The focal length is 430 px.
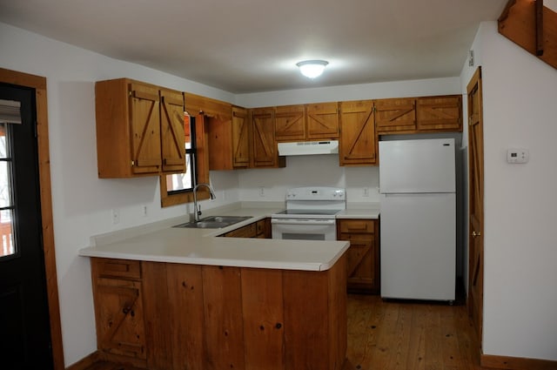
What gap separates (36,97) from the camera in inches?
113

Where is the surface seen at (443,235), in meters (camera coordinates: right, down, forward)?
(1.69, 0.52, 4.41)

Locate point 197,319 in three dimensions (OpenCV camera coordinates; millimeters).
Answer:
(-562, 936, 3002)

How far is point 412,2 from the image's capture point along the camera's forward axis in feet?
8.39

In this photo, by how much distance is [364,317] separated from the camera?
4.16m

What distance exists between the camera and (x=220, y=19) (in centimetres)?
275

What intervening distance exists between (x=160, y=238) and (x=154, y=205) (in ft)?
1.76

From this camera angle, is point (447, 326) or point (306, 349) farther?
point (447, 326)

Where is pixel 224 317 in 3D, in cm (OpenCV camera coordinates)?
(-36, 90, 291)

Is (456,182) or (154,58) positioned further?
(456,182)

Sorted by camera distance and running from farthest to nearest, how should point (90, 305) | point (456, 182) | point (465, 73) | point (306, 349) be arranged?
point (456, 182)
point (465, 73)
point (90, 305)
point (306, 349)

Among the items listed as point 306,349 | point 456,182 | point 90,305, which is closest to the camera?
point 306,349

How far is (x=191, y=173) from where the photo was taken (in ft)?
16.0

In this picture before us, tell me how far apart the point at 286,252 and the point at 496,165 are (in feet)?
5.15

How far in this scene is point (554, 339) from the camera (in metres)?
2.92

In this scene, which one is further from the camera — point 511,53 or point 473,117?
point 473,117

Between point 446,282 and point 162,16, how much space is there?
3.63 m

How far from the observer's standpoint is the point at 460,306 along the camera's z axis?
173 inches

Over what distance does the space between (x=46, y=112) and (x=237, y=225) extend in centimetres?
201

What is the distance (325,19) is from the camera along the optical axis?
2799mm

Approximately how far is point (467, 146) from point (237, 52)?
2.34m

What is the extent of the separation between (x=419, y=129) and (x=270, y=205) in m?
2.13

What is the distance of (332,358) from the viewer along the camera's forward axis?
2752mm
